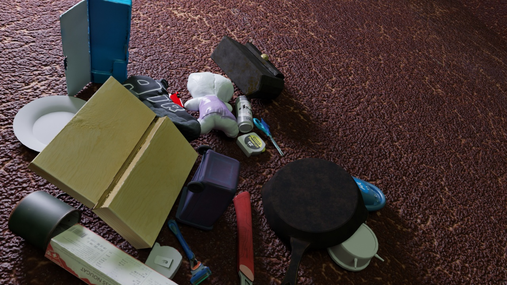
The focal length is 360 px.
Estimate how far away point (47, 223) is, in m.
0.599
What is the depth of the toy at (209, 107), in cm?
94.8
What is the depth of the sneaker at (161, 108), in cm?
87.5
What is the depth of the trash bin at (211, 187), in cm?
71.7
